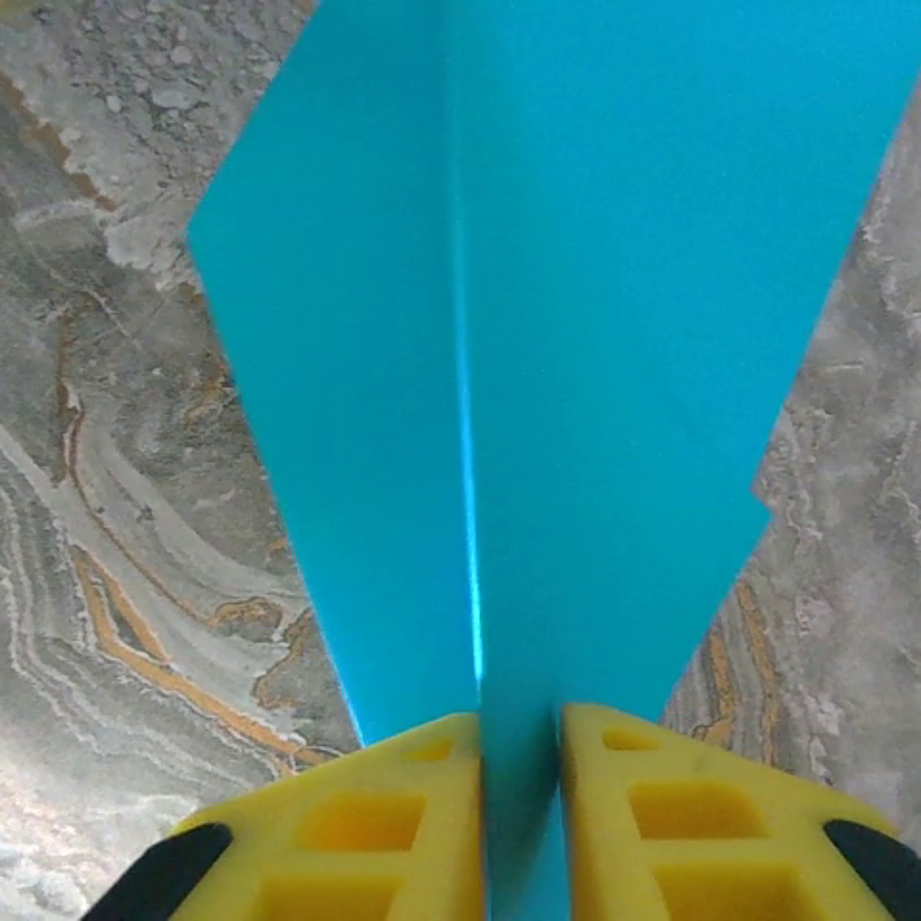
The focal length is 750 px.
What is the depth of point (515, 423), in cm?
11.5
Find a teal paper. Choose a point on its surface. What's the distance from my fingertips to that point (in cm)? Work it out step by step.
Where the fingertips would meet: pixel (529, 745), depth ~ 9.3 cm
Teal paper: pixel (520, 248), depth ~ 11.9 cm
Ahead = object depth - fingertip depth = 11.9 - 9.3 = 2.6 cm
Right of the fingertips ~ -0.1 cm
Down from the fingertips ~ -6.9 cm
Total distance = sqrt(ahead**2 + right**2 + down**2) = sqrt(2.6**2 + (-0.1)**2 + (-6.9)**2) = 7.4 cm
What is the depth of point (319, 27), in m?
0.12
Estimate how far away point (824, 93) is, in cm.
12.7
